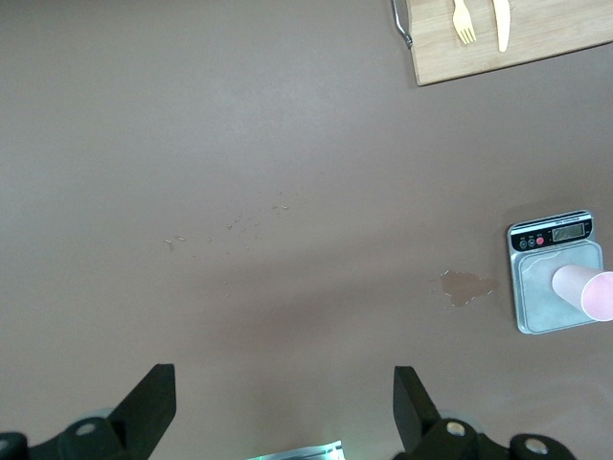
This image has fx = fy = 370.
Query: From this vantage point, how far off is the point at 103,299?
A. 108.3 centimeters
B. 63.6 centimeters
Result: B. 63.6 centimeters
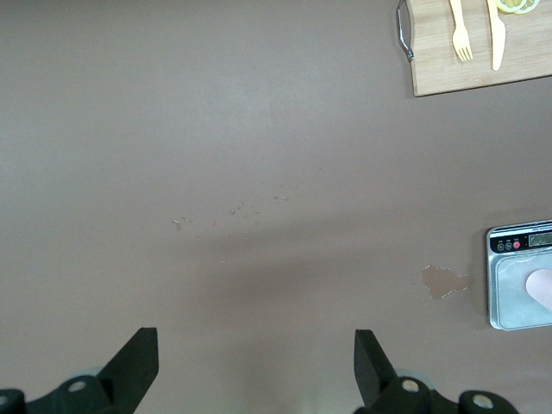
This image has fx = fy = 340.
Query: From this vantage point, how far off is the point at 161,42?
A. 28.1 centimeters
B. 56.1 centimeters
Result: B. 56.1 centimeters
